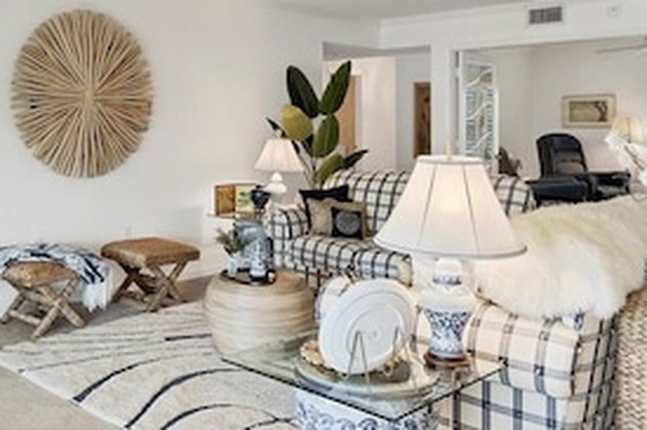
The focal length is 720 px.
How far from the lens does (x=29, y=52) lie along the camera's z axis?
168 inches

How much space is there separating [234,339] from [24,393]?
1046 mm

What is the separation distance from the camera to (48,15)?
4376 mm

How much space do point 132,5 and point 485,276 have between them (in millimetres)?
3486

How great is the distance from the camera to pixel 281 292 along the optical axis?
3724mm

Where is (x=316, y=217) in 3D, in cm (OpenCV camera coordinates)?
(-7, 0, 516)

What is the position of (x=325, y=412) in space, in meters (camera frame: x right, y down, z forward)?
(-0.01, 0.54, 2.13)

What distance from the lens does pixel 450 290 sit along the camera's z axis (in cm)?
236

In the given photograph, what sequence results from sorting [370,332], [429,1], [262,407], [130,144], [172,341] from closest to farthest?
[370,332] → [262,407] → [172,341] → [130,144] → [429,1]

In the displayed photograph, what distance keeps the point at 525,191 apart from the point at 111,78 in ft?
9.14

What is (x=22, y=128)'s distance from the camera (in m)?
4.32

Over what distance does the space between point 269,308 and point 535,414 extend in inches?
59.4

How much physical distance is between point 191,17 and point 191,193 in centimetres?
140

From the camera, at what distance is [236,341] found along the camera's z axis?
12.2ft

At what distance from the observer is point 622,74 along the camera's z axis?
32.1 ft

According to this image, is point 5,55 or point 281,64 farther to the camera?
point 281,64

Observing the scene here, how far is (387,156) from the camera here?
10.0 metres

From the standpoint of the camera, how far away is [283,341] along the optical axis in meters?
2.49

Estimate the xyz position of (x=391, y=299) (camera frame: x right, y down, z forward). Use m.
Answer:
(0.18, 0.23, 2.18)

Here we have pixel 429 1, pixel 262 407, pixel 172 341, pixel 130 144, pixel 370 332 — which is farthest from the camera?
pixel 429 1

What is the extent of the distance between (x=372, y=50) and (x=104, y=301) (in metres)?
4.37

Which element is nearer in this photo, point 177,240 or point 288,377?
point 288,377

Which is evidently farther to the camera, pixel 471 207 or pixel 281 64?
pixel 281 64
